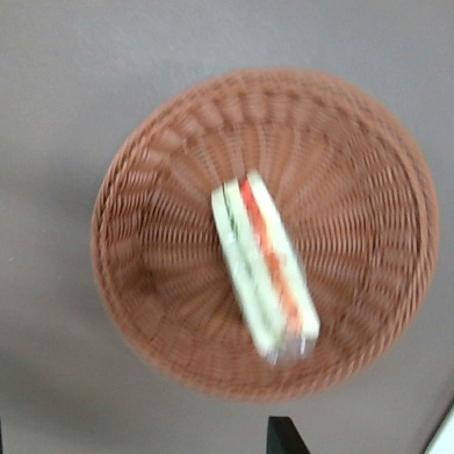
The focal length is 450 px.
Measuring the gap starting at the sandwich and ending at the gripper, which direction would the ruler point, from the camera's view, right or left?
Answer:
left
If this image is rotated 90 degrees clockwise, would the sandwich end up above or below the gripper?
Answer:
below
